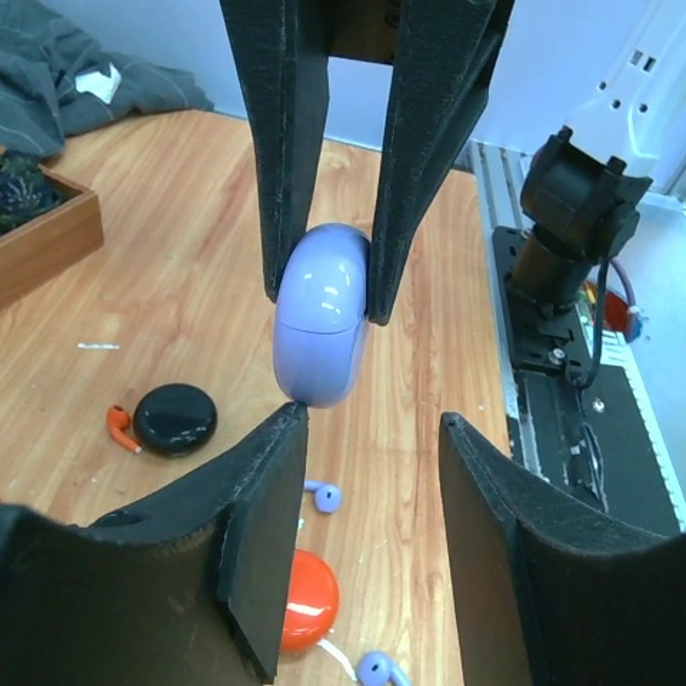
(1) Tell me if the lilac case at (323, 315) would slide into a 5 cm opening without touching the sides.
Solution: Yes.
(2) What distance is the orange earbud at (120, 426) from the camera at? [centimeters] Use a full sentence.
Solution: The camera sees the orange earbud at (120, 426) at a depth of 33.4 cm.
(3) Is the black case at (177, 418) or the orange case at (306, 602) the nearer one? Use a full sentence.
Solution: Of the black case at (177, 418) and the orange case at (306, 602), the shallower in depth is the orange case.
